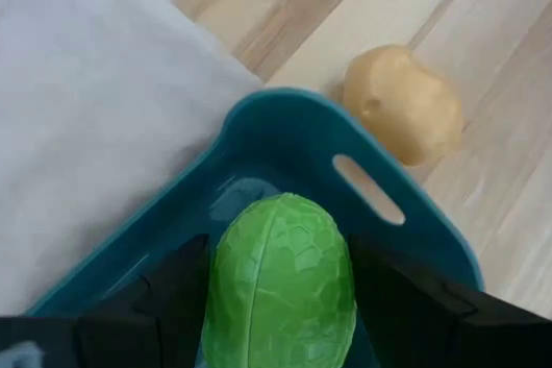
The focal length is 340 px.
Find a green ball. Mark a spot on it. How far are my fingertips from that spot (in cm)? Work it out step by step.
Where the fingertips would meet: pixel (278, 245), depth ≈ 10.9 cm
Green ball: pixel (280, 312), depth ≈ 8.1 cm
Forward = object depth − fingertip depth = 8.1 − 10.9 = -2.8 cm
Right of the fingertips ≈ -0.2 cm
Down from the fingertips ≈ 1.1 cm
Straight-line distance = √(forward² + right² + down²) = √((-2.8)² + (-0.2)² + 1.1²) = 3.0 cm
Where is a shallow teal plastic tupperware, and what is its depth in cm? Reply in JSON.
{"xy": [290, 129], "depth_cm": 11.5}
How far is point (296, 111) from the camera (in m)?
0.106
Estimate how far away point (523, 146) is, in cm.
18.2
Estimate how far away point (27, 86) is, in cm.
12.3
